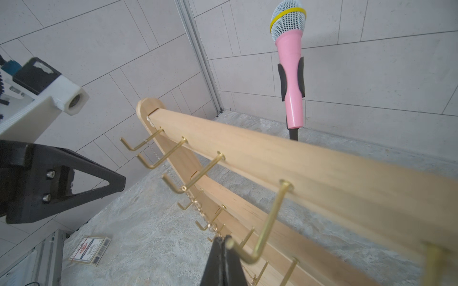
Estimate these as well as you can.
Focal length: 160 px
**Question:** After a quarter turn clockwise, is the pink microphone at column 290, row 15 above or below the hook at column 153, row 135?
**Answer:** Below.

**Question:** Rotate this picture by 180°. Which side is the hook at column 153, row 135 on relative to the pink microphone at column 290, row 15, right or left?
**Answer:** Right.

